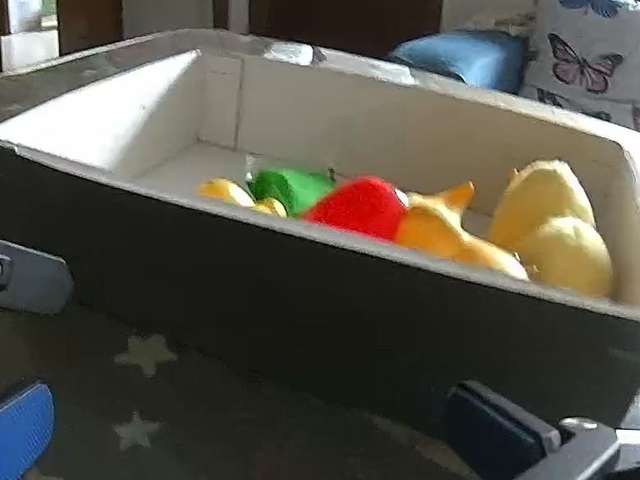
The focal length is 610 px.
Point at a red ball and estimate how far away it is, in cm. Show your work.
Position in the image: (365, 204)
Opposite edges: (325, 195), (403, 214)
Span in pixels = √((403 − 325)² + (214 − 195)²) = 80 px
Physical span ≈ 3.5 cm
Depth = focal length × physical span / span in pixels = 610 × 3.5 / 80 = 26.7 cm
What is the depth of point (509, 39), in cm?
152.9
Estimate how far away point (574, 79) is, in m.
1.43
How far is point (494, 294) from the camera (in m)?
0.17
